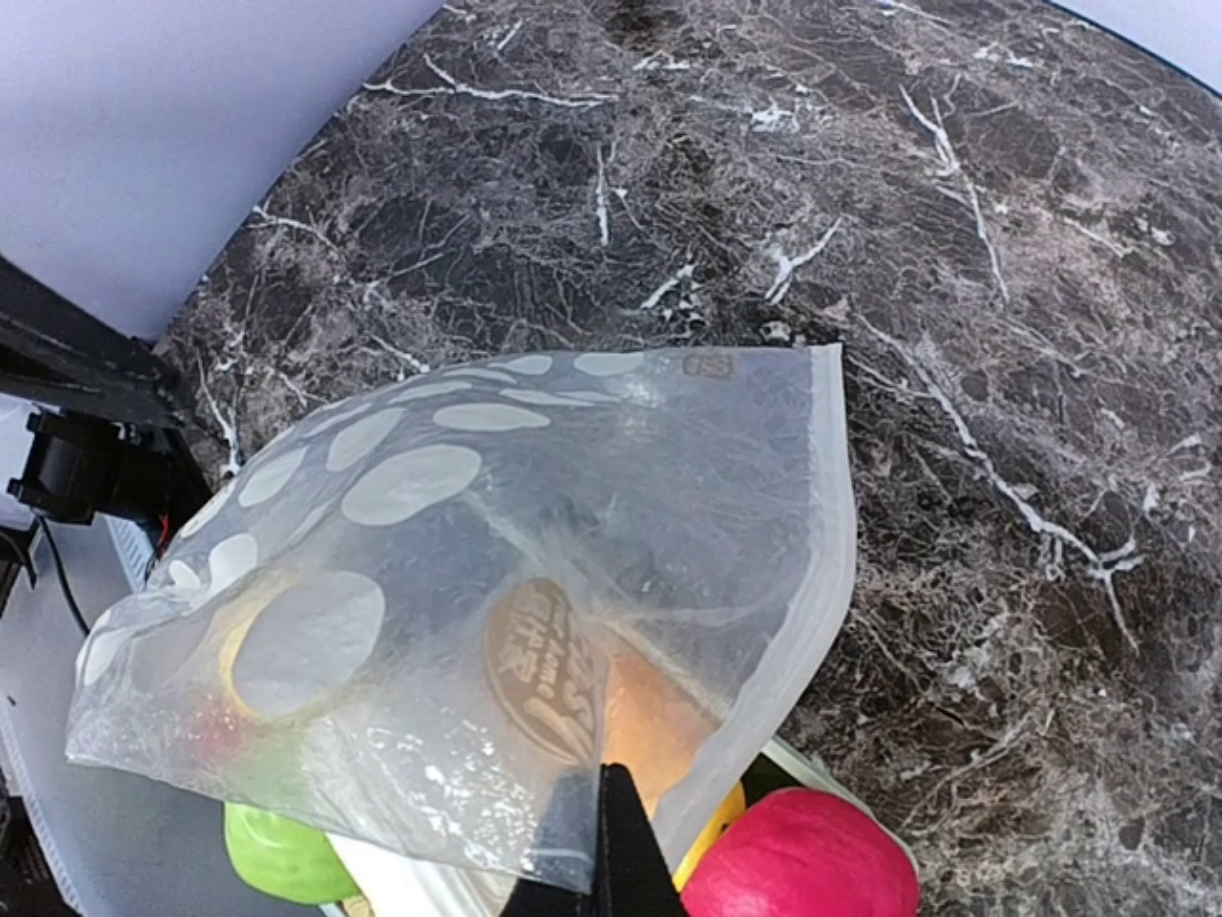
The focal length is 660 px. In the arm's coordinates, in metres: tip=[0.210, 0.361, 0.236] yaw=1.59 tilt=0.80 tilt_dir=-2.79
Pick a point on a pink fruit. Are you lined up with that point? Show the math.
Pink fruit: at (808, 854)
Where the gripper would land if lowered vertically: (595, 792)
Gap right in the picture: about 0.032 m
Gap up in the picture: about -0.040 m
Picture right, in the arm's axes = (cos(yaw), sin(yaw)) = (cos(1.59), sin(1.59)) = (-0.019, 1.000)
Picture up, in the arm's axes = (-sin(yaw), cos(yaw)) = (-1.000, -0.019)
Move = gap right * picture right + gap up * picture up = 0.032 * (-0.019, 1.000) + (-0.040) * (-1.000, -0.019) = (0.039, 0.033) m
Goal = tip + move = (0.210, 0.361) + (0.039, 0.033) = (0.249, 0.394) m
Distance to move = sqrt(0.039^2 + 0.033^2) = 0.051 m
Lined up (within 0.02 m)? 0.051 >= 0.02, so no
